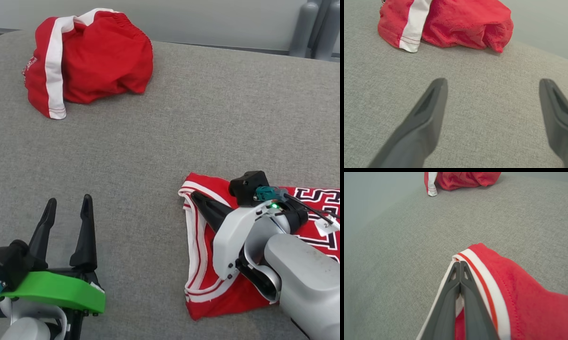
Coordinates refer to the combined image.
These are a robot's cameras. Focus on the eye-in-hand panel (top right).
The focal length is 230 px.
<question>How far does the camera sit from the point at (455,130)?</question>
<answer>0.239 m</answer>
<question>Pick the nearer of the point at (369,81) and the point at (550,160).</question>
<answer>the point at (550,160)</answer>
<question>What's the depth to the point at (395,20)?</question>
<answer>0.315 m</answer>
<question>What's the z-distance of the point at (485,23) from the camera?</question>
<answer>0.321 m</answer>
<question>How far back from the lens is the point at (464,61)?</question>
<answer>0.331 m</answer>
